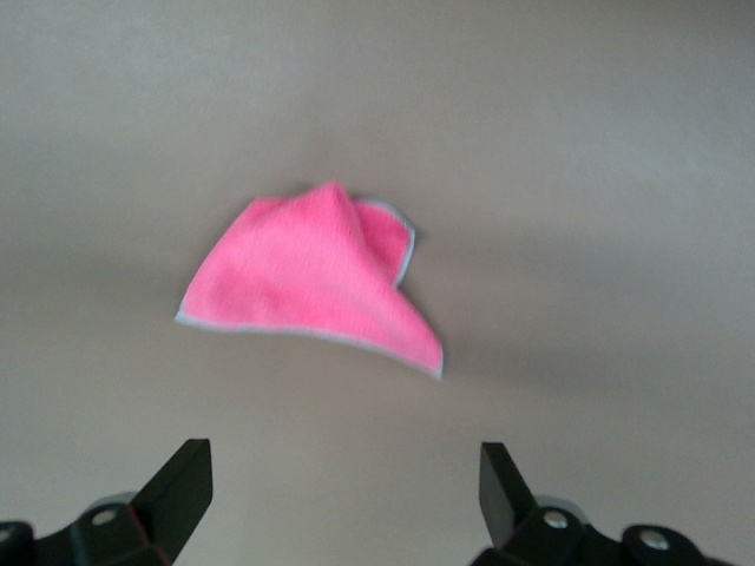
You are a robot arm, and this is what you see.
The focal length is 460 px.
1. would 8 cm of forward travel leave the gripper short of the pink cloth @ (313, 264)
yes
2. left or right of the gripper, the pink cloth @ (313, 264)?
left
